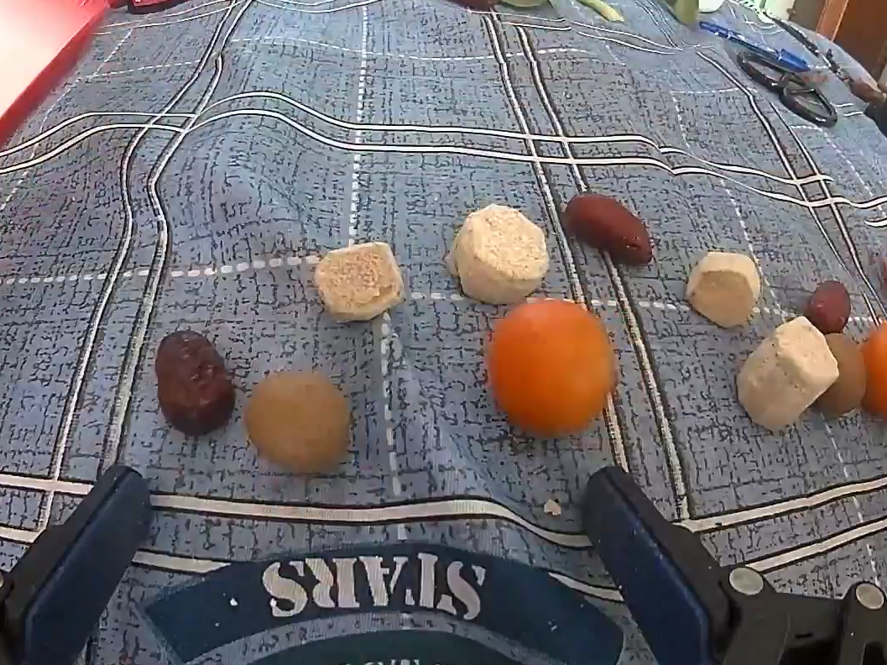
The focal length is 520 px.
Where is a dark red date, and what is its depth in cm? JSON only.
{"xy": [195, 381], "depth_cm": 11.7}
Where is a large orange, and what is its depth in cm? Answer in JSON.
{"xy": [550, 365], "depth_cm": 10.7}
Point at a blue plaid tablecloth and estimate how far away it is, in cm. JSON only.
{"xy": [373, 107], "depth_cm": 20.5}
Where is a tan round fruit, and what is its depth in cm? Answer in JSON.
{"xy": [297, 422], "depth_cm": 10.6}
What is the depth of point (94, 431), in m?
0.119
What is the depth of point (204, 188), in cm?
17.1
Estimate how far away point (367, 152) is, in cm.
18.6
